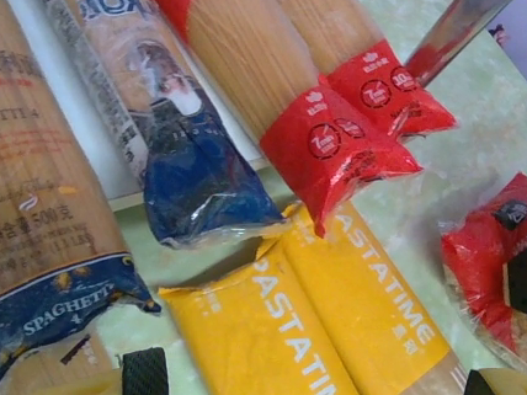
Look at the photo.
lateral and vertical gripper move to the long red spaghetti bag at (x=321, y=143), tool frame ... 0.3 cm right, 3.1 cm down.
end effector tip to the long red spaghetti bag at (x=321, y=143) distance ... 19.9 cm.
